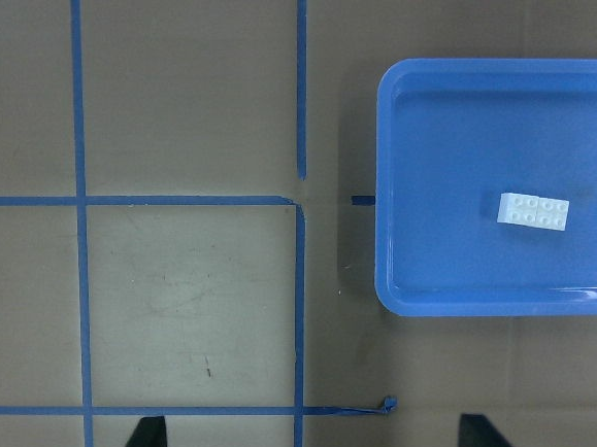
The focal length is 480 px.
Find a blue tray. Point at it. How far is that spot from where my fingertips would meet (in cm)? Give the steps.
Where the fingertips would meet: at (314, 420), depth ≈ 16.0 cm
Blue tray: at (475, 129), depth ≈ 52.0 cm
Ahead = object depth − fingertip depth = 52.0 − 16.0 = 36.0 cm
Right of the fingertips ≈ 20.2 cm
Down from the fingertips ≈ -18.7 cm
Total distance = √(ahead² + right² + down²) = √(36.0² + 20.2² + (-18.7)²) = 45.3 cm
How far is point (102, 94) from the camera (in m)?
0.520
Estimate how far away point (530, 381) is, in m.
0.546
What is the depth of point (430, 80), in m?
0.500
